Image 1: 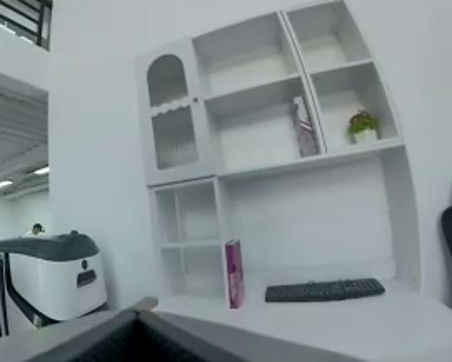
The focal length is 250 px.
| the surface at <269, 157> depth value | 1.3 m. |
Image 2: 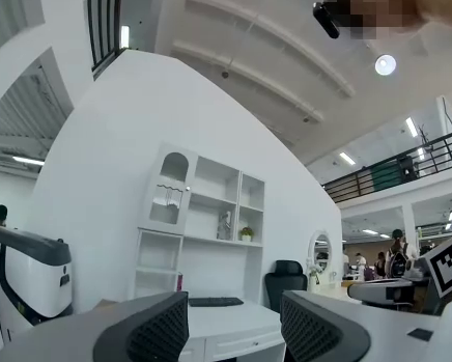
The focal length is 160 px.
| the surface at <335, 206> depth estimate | 2.5 m. |
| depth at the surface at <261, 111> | 6.2 m. |
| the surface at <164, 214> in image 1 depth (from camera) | 1.1 m. |
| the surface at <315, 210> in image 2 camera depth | 2.2 m. |
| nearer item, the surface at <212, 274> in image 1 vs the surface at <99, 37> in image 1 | The surface at <212, 274> in image 1. |
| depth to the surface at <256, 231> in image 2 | 1.4 m. |
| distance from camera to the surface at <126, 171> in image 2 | 1.3 m. |
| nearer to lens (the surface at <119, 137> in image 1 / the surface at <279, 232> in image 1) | The surface at <279, 232> in image 1. |
